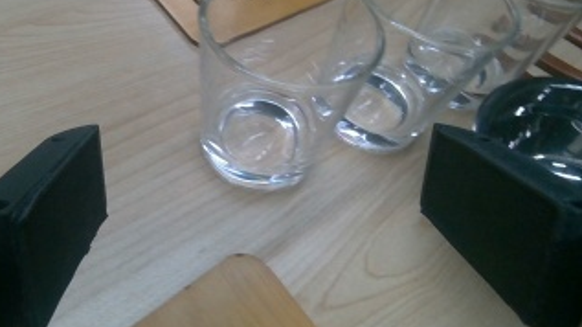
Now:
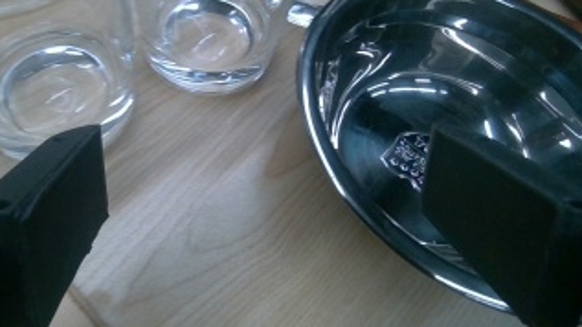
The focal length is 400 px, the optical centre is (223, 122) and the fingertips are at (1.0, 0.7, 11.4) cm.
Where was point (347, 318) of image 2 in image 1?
out of view
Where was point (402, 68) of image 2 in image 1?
[548, 152]
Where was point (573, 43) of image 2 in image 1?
out of view
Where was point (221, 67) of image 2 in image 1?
[379, 130]
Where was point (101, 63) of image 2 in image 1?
[296, 122]
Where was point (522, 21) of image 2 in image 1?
out of view
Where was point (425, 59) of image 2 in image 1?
[568, 147]
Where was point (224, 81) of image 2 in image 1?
[382, 143]
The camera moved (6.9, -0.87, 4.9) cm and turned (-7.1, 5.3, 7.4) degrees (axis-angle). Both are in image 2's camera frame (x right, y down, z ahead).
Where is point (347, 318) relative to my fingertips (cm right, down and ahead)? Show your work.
In image 1: out of view, so can't triangulate
Depth by eye ≈ 14.3 cm
Right of the camera = (x − centre x) × depth / focal length = (347 − 223) × 14.3 / 400 = 4.4 cm
Down from the camera = (y − centre y) × depth / focal length = (318 − 122) × 14.3 / 400 = 7.0 cm
From the fingertips = (right, down, depth) − fingertips = (4.4, 7.0, 14.3) − (1.0, 0.7, 11.4) = (3.4, 6.3, 2.9) cm
Between the fingers? no
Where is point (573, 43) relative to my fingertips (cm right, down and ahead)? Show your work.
In image 1: out of view, so can't triangulate
Depth by eye ≈ 16.3 cm
Right of the camera ≈ 14.4 cm
Down from the camera ≈ -3.3 cm
From the fingertips = (right, down, depth) − fingertips = (14.4, -3.3, 16.3) − (1.0, 0.7, 11.4) = (13.4, -4.0, 4.9) cm
Between the fingers? no
